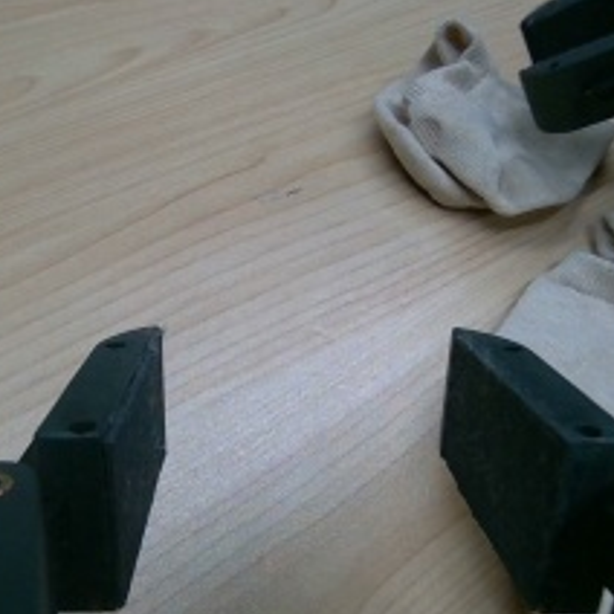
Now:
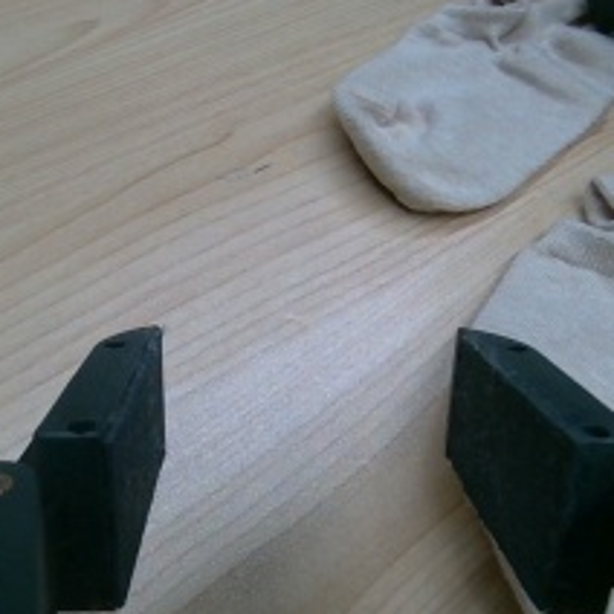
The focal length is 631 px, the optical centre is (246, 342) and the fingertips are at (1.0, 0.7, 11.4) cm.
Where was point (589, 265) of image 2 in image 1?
[598, 293]
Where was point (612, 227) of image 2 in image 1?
out of view
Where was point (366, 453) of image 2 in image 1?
[387, 457]
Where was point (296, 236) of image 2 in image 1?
[327, 255]
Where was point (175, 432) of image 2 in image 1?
[209, 432]
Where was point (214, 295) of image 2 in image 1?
[247, 306]
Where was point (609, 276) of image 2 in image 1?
out of view
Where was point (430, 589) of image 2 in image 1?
[445, 583]
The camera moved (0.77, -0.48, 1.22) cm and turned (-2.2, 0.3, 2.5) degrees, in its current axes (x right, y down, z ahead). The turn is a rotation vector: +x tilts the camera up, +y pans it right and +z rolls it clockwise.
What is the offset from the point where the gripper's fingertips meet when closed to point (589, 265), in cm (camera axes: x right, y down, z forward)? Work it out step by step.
In image 1: (598, 293)
Lens distortion: small, but the point shifts too little to triangulate reliably
Depth ≈ 18.3 cm
Right of the camera = (x − centre x) × depth ÷ focal length = (589 − 246) × 18.3 ÷ 631 = 9.9 cm
Down from the camera = (y − centre y) × depth ÷ focal length = (265 − 342) × 18.3 ÷ 631 = -2.2 cm
Offset = (right, down, depth) − fingertips = (9.9, -2.2, 18.3) − (1.0, 0.7, 11.4) = (8.9, -2.9, 6.9) cm
Between the fingers? no
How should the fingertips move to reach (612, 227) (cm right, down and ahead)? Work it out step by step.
In image 1: out of view, so can't triangulate
Depth ≈ 18.7 cm
Right of the camera = (x − centre x) × depth ÷ focal length = (612 − 246) × 18.7 ÷ 631 = 10.8 cm
Down from the camera = (y − centre y) × depth ÷ focal length = (227 − 342) × 18.7 ÷ 631 = -3.4 cm
Offset = (right, down, depth) − fingertips = (10.8, -3.4, 18.7) − (1.0, 0.7, 11.4) = (9.8, -4.1, 7.3) cm
Between the fingers? no
